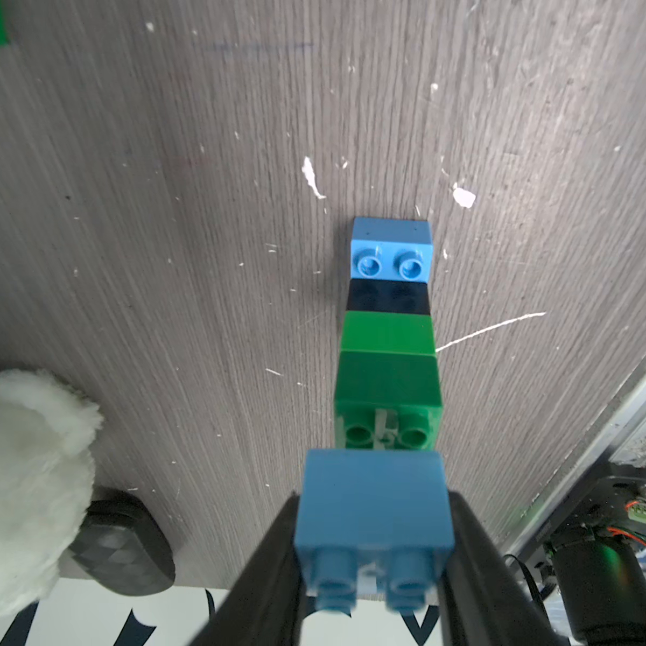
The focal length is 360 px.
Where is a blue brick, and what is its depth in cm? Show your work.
Pixel: (371, 526)
Opposite edges: (295, 529), (453, 534)
Size in the image = sqrt((453 - 295)**2 + (534 - 529)**2) = 158 px
Actual size ~ 3.1 cm
Depth = focal length * actual size / size in the image = 360 * 3.1 / 158 = 7.1 cm
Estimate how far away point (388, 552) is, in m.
0.07
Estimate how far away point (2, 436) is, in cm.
19.9
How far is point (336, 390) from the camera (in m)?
0.10
